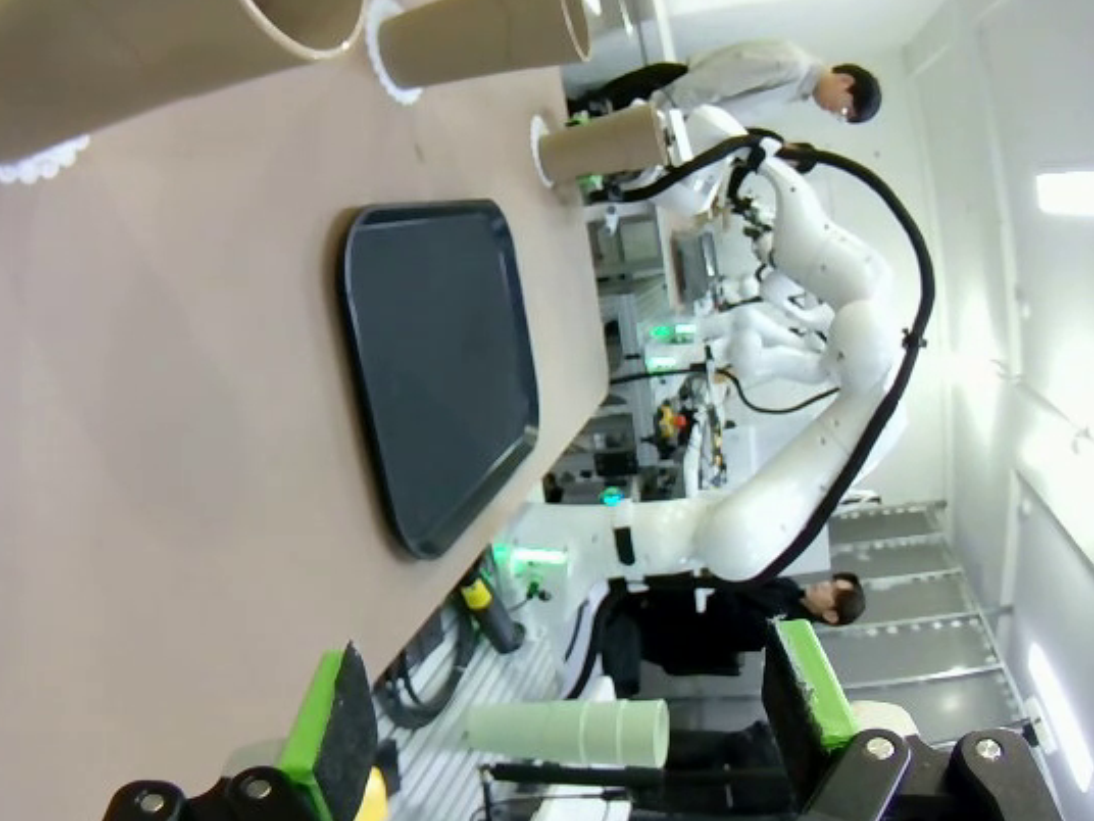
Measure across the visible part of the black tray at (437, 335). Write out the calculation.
True size ≈ 26.3 cm
Edge pixels: (415, 205), (471, 521)
Size in pixels = √((471 - 415)² + (521 - 205)²) = 321 px
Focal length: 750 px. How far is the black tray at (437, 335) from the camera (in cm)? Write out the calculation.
Distance = focal length × true size / size in pixels = 750 × 26.3 / 321 = 61.4 cm
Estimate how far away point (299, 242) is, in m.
0.444
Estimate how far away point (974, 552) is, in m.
4.142
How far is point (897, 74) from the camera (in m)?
4.249
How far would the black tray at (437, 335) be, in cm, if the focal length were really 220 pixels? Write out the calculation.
Distance = focal length × true size / size in pixels = 220 × 26.3 / 321 = 18.0 cm
